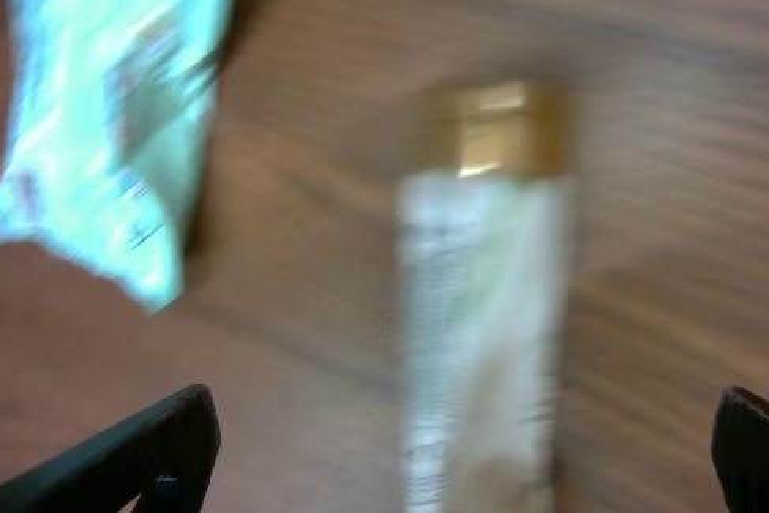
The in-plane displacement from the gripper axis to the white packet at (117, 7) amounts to 5 in left and 3 in up.
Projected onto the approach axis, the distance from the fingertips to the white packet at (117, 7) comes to 5 in.
